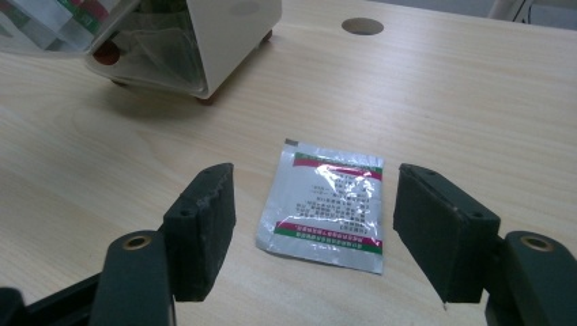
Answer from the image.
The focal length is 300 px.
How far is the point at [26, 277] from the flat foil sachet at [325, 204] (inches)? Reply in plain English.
About 6.5 inches apart.
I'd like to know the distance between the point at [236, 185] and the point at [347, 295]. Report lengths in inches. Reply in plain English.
approx 3.7 inches
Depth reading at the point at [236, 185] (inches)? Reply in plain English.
Somewhere near 7.6 inches.
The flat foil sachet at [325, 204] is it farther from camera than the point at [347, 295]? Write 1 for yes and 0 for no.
1
